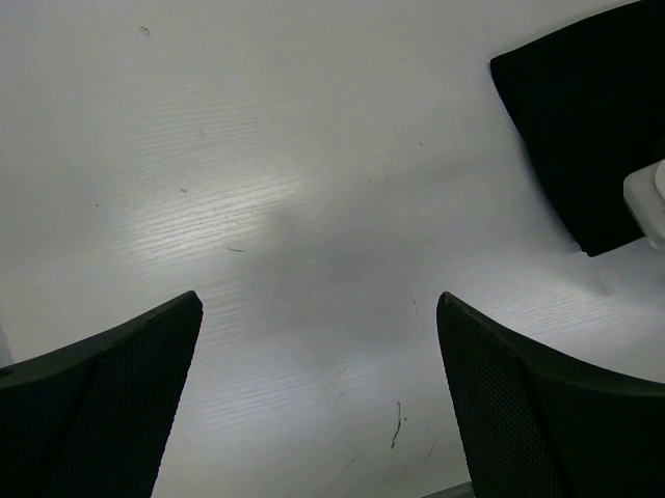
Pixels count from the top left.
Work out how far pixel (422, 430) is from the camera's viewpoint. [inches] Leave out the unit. 13.4
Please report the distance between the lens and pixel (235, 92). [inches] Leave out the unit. 11.7
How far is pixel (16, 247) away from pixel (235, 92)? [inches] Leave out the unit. 7.5
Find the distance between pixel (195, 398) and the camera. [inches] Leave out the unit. 12.3
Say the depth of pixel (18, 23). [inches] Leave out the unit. 10.8
